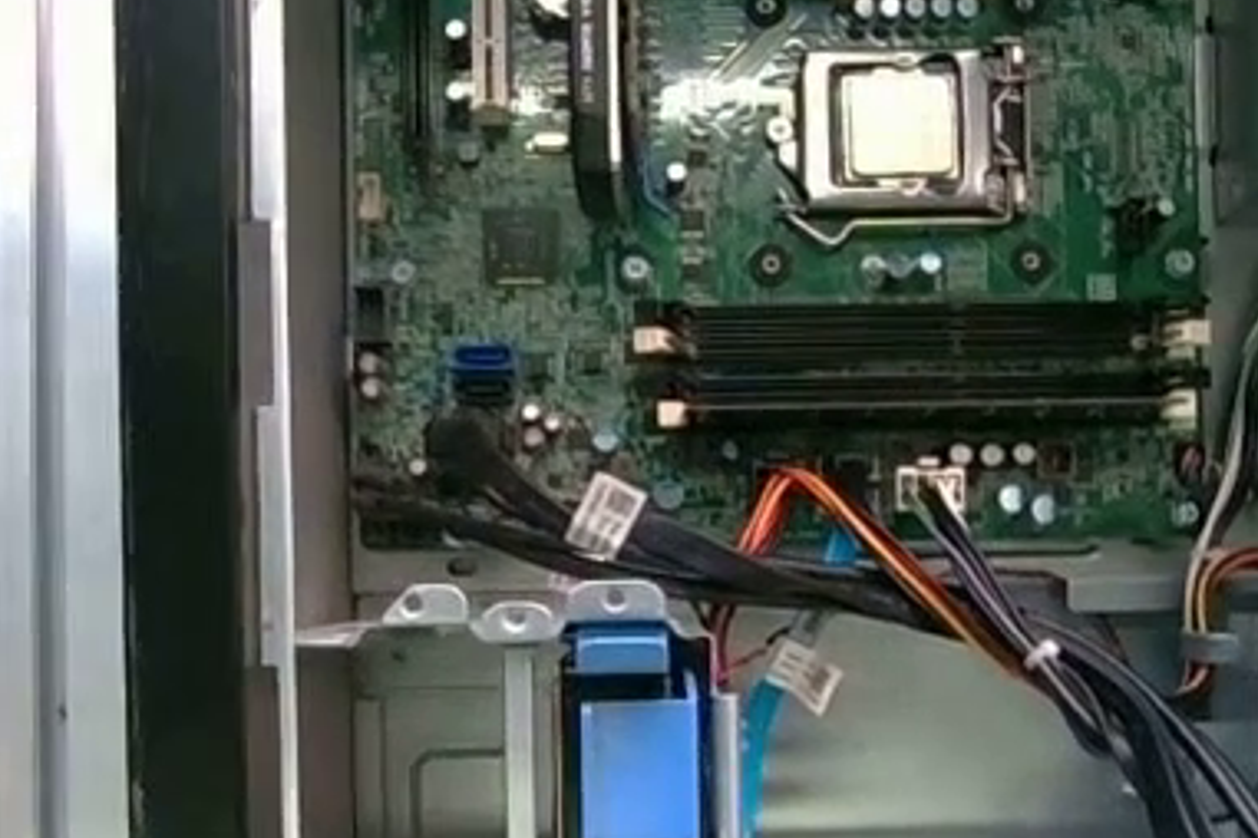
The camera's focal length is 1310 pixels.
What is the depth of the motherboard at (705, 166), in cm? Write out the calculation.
Real size ≈ 24.6 cm
Endpoints: (351, 166), (1200, 166)
Size in the image = 1200 - 351 = 849 px
Depth = focal length · real size / size in the image = 1310 · 24.6 / 849 = 38.0 cm
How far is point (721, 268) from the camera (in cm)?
37.5
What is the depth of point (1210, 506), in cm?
37.4
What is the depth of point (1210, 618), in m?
0.357
